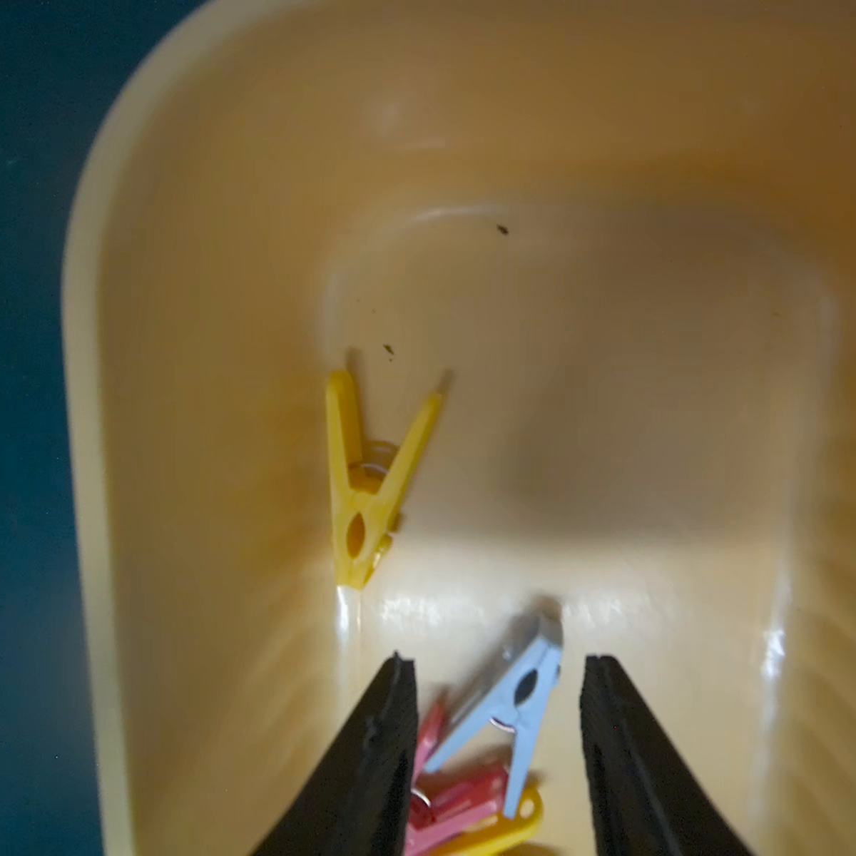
Prompt: distance left right from fingers to the grey clothespin at (510, 703)? Give it in cm. Tell me briefly.
Response: 0.5cm to the right.

Prompt: Lateral offset, tool tip to the red clothespin at (455, 795)? Give it in cm. Tell me briefly.
Response: Close to 1.2cm to the left.

Prompt: The lone yellow clothespin at (370, 483) is the target. How far do I shift sideways and vertically to align? Give it in cm. Tell me briefly.
Response: Just 3.6cm to the left and 1.0cm up.

